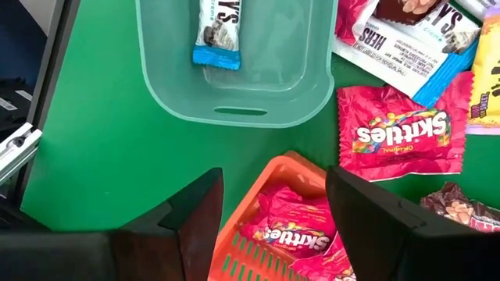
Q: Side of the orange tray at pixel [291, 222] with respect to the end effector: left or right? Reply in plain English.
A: The orange tray at pixel [291, 222]? right.
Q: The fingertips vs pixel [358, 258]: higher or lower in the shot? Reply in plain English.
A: In the shot, the fingertips appear higher than pixel [358, 258].
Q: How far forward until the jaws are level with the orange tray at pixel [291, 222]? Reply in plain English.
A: About 7.1cm, forward only.
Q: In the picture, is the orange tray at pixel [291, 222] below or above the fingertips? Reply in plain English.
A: The orange tray at pixel [291, 222] appears below the fingertips in the picture.
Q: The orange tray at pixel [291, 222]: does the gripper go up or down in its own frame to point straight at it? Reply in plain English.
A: The gripper should go down.
